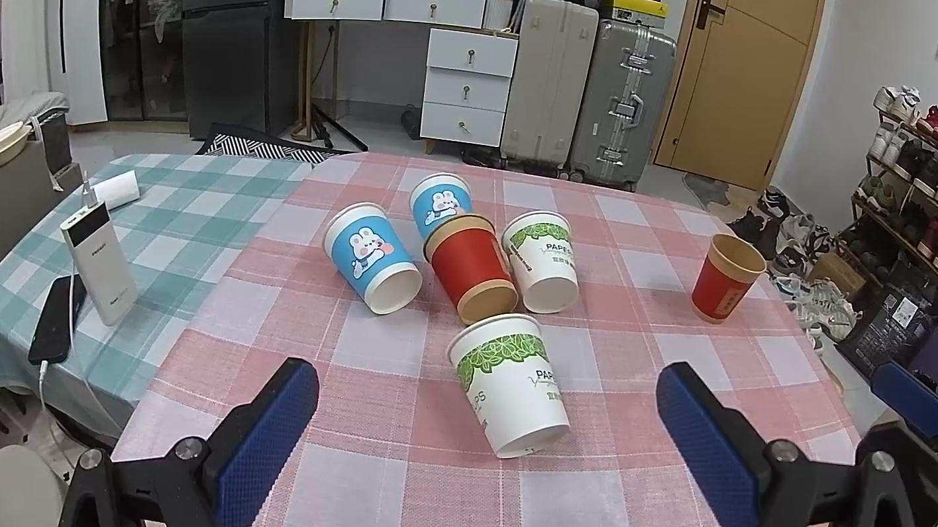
Considering the location of the blue cup at [363, 245], what displacement along the camera's left/right, up/down and forward/back would the red cup at [734, 263] need to reach it? Report lengths in millimeters. Count right and down and forward as positive.
=> -436, -21, -71
The white cup at [536, 242] doesn't move. Which way, right or left, does the red cup at [734, 263] need to travel in the image to reach it?
=> left
Is the blue cup at [363, 245] narrow enough to fit between fingers with a 160 mm opening? Answer yes or no.
=> Yes
